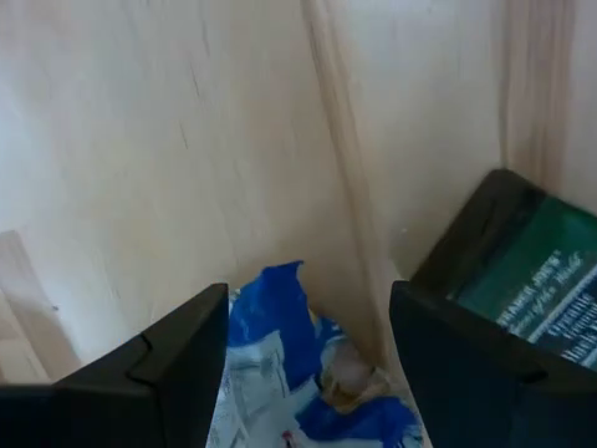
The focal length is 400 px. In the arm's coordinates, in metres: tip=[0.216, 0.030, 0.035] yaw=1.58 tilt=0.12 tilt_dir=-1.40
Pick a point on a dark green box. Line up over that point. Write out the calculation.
Dark green box: pixel (569, 305)
Where the gripper would land: (315, 228)
Gap right in the image ≈ 0.081 m
Gap up in the image ≈ -0.011 m
Image right, in the arm's axes = (cos(yaw), sin(yaw)) = (cos(1.58), sin(1.58)) = (-0.009, 1.000)
Image up, in the arm's axes = (-sin(yaw), cos(yaw)) = (-1.000, -0.009)
Move = gap right * image right + gap up * image up = 0.081 * (-0.009, 1.000) + (-0.011) * (-1.000, -0.009) = (0.010, 0.081) m
Goal = tip + move = (0.216, 0.030) + (0.010, 0.081) = (0.226, 0.111) m
Length of the move = sqrt(0.010^2 + 0.081^2) = 0.082 m
Lined up already (within 0.02 m)? 0.082 >= 0.02, so no
